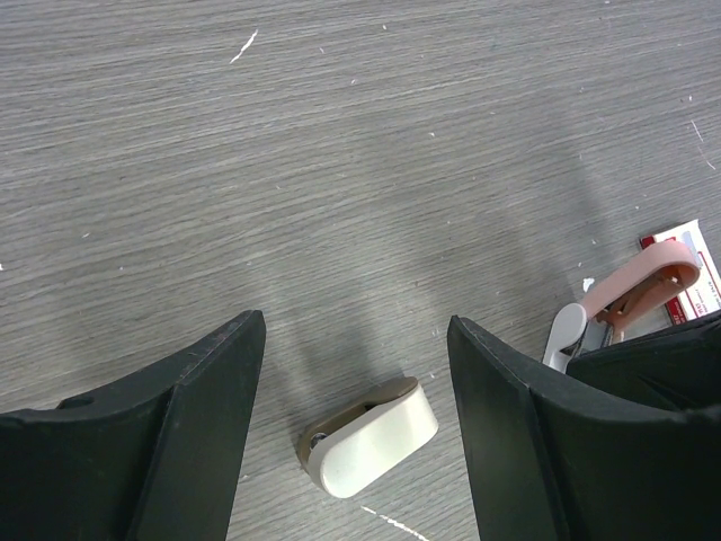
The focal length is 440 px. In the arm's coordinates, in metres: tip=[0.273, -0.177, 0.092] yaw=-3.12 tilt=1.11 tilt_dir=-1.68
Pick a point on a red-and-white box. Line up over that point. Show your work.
Red-and-white box: at (700, 299)
Going straight down, the gripper lands at: (317, 336)
Gap right in the image ≈ 0.238 m
Gap up in the image ≈ 0.027 m
Image right, in the arm's axes = (cos(yaw), sin(yaw)) = (cos(-3.12), sin(-3.12)) = (-1.000, -0.022)
Image up, in the arm's axes = (-sin(yaw), cos(yaw)) = (0.022, -1.000)
Move = gap right * image right + gap up * image up = 0.238 * (-1.000, -0.022) + 0.027 * (0.022, -1.000) = (-0.237, -0.032) m
Goal = tip + move = (0.273, -0.177) + (-0.237, -0.032) = (0.036, -0.209) m
Distance to move = sqrt((-0.237)^2 + (-0.032)^2) = 0.239 m
Already lined up (within 0.02 m)? 0.239 >= 0.02, so no
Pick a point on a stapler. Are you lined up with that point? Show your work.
Stapler: at (592, 324)
Going straight down, the gripper lands at: (317, 336)
Gap right in the image ≈ 0.150 m
Gap up in the image ≈ 0.009 m
Image right, in the arm's axes = (cos(yaw), sin(yaw)) = (cos(-3.12), sin(-3.12)) = (-1.000, -0.022)
Image up, in the arm's axes = (-sin(yaw), cos(yaw)) = (0.022, -1.000)
Move = gap right * image right + gap up * image up = 0.150 * (-1.000, -0.022) + 0.009 * (0.022, -1.000) = (-0.150, -0.012) m
Goal = tip + move = (0.273, -0.177) + (-0.150, -0.012) = (0.123, -0.189) m
Distance to move = sqrt((-0.150)^2 + (-0.012)^2) = 0.150 m
Lined up (within 0.02 m)? 0.150 >= 0.02, so no
